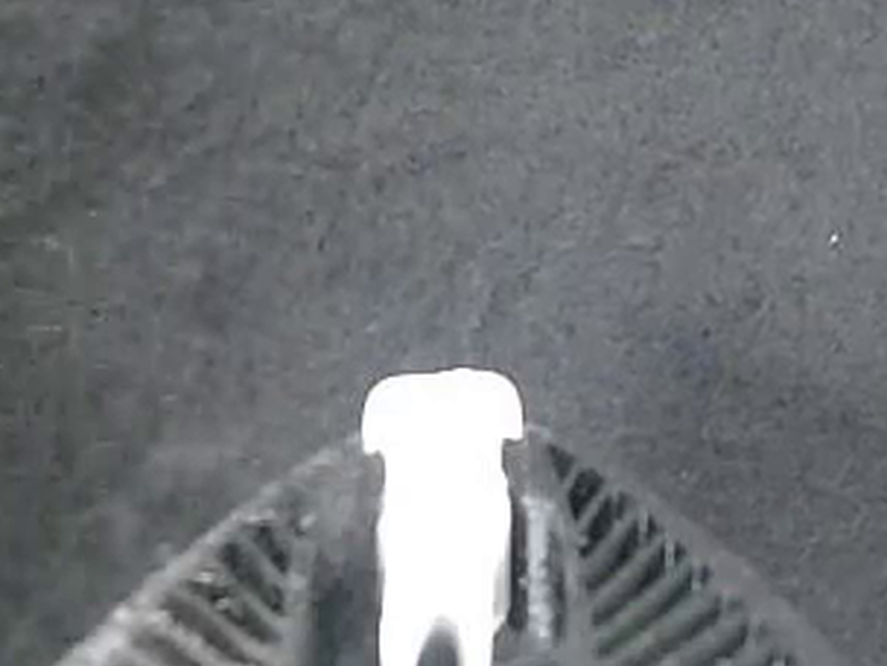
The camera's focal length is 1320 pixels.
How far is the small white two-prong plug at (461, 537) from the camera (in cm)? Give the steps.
Actual span ~ 1.2 cm
Endpoints: (377, 537), (509, 537)
Apparent span = 509 - 377 = 132 px
Depth = focal length * actual span / apparent span = 1320 * 1.2 / 132 = 12.0 cm
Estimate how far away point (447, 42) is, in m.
0.184
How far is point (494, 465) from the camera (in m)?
0.125
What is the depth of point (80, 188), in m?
0.178
